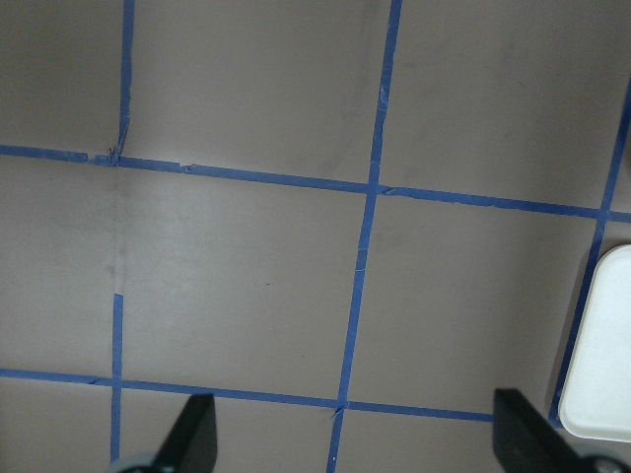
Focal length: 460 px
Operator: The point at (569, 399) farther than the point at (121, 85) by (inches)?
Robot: about 3.0 inches
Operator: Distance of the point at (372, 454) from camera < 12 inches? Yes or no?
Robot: no
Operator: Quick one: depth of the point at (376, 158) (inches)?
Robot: about 17.8 inches
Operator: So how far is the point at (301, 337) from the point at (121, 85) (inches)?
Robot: about 12.1 inches
